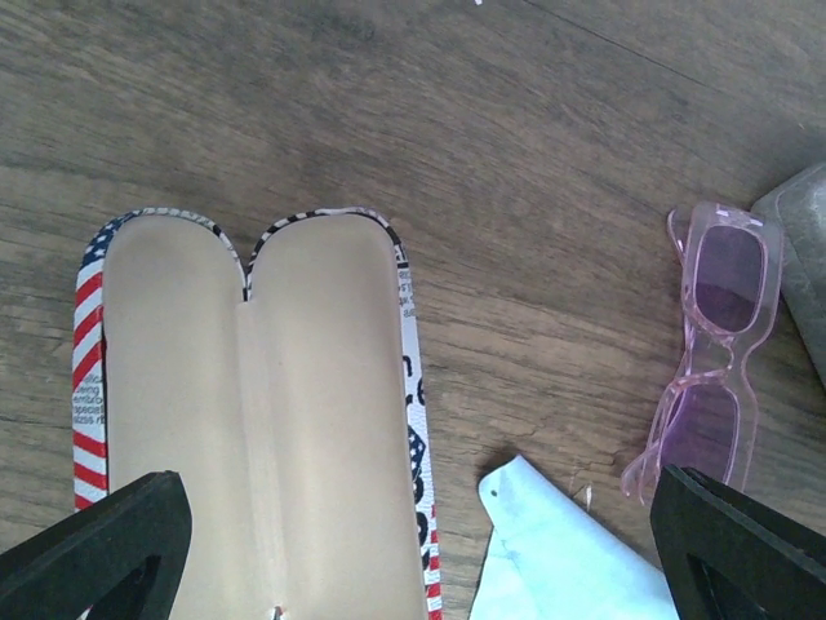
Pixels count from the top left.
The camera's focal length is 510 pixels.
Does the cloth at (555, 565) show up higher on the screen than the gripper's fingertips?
no
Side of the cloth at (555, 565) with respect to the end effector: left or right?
right
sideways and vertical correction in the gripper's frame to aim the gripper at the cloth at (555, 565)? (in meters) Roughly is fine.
right 0.06 m / down 0.12 m
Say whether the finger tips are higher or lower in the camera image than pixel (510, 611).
higher
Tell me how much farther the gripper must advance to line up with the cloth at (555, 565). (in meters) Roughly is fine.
0.08 m
